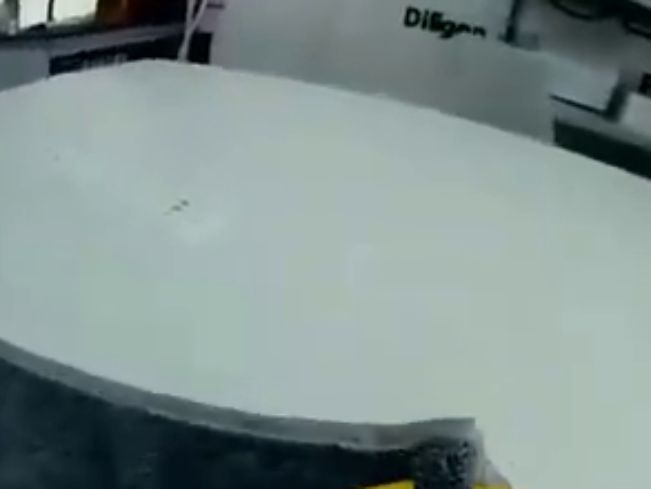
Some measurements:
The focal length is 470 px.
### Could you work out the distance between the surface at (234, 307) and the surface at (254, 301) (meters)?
About 0.009 m

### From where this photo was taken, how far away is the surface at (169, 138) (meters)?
About 0.331 m

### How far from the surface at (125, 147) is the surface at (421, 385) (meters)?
About 0.270 m

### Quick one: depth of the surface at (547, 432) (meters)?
About 0.141 m

